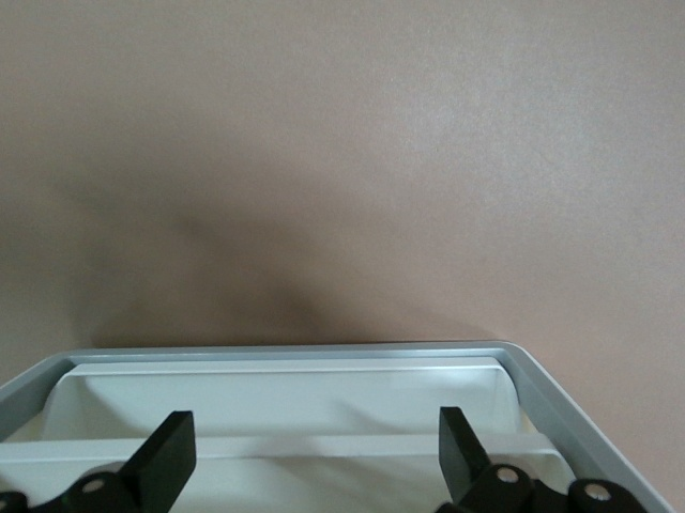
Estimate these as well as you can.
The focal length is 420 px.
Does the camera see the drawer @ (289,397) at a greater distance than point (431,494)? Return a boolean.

True

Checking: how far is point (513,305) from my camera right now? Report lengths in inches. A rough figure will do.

About 10 inches

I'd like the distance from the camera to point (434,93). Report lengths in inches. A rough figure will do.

About 8 inches

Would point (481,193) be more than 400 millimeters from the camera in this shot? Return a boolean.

False

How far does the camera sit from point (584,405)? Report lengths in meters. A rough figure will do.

About 0.26 meters

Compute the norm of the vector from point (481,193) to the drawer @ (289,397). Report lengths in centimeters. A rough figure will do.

About 16 centimeters

